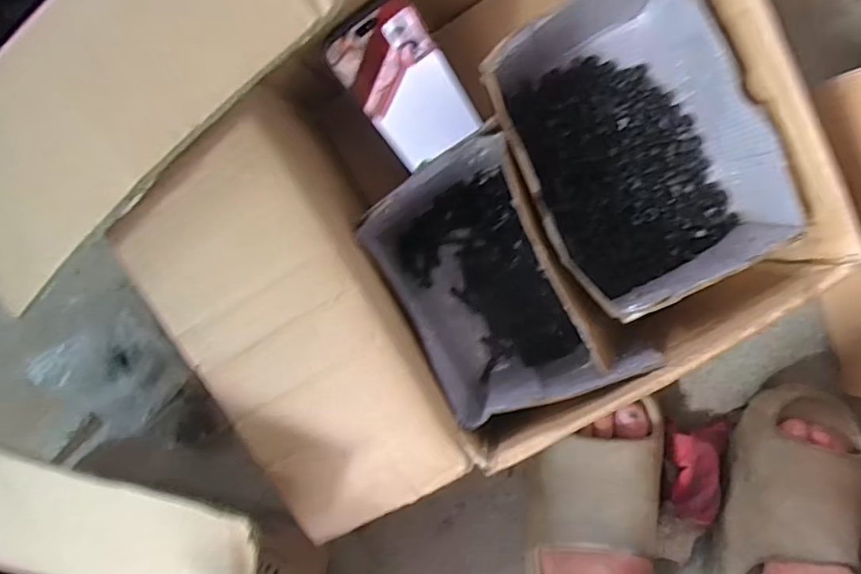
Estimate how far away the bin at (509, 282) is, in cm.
42.7
